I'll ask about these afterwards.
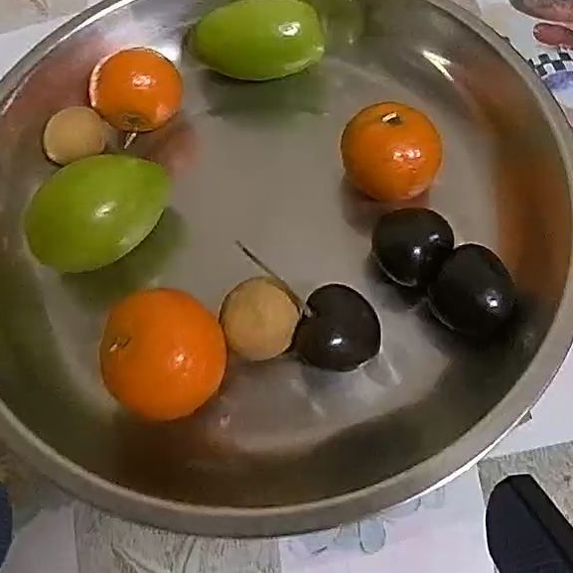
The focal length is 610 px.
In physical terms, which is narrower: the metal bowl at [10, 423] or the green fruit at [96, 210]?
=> The green fruit.
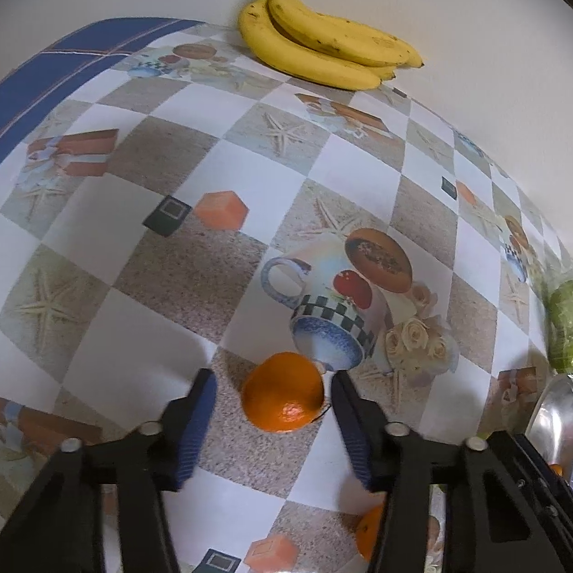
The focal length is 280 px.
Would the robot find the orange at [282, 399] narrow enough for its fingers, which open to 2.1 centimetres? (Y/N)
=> N.
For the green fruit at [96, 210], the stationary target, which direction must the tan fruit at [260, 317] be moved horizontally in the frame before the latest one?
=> Left.
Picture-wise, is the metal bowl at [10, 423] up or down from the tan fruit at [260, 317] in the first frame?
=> Down.
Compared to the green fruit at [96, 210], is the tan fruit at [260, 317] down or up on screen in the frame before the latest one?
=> Down.
